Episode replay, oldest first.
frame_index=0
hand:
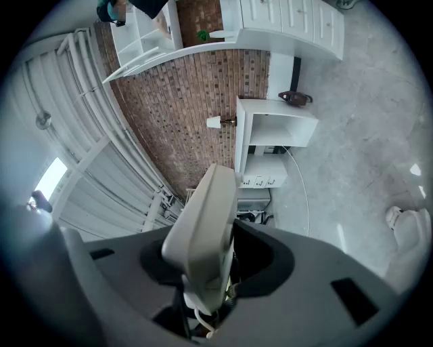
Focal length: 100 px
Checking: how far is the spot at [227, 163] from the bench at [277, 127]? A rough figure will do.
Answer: ~3 feet
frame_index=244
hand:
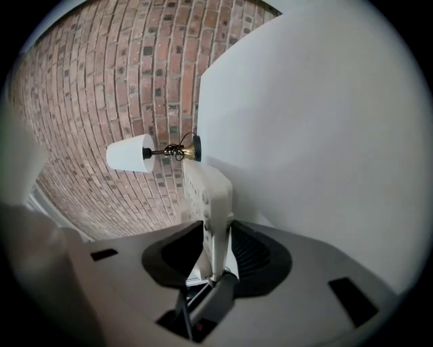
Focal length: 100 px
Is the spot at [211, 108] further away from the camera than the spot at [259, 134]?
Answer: yes
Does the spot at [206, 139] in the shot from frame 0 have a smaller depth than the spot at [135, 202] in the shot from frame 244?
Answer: no
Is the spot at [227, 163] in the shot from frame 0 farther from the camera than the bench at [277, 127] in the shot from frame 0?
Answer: yes
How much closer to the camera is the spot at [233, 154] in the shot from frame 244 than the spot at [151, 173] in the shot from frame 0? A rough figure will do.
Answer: 6 feet
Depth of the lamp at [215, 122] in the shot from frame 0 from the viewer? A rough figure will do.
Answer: ~4 feet
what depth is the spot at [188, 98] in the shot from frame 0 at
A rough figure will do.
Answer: ~4 feet
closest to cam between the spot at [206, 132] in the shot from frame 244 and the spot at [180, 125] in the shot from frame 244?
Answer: the spot at [206, 132] in the shot from frame 244
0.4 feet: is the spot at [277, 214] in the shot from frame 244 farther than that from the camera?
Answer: no
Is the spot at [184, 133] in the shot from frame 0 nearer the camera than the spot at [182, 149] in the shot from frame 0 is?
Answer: yes
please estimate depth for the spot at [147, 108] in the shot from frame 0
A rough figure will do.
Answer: ~4 feet
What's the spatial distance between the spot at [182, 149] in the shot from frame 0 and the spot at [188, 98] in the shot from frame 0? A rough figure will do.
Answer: ~3 feet
